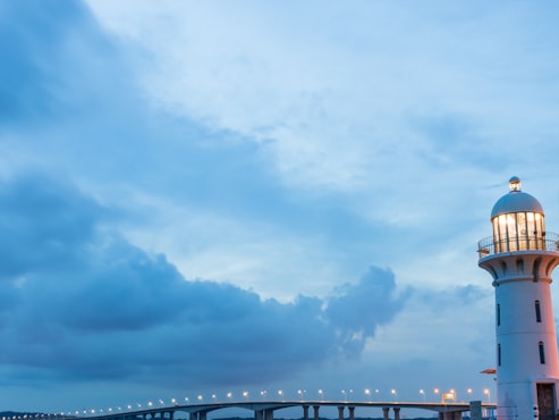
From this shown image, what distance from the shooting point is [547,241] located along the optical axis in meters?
37.3

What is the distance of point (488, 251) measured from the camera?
126ft

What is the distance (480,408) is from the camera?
35936 millimetres

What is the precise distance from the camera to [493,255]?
37.4 meters

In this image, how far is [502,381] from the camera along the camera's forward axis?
36.1 meters

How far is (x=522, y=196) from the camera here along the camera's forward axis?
38.2 m

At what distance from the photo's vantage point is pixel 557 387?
3559cm

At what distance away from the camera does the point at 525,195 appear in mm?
38224

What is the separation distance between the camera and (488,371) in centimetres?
5298
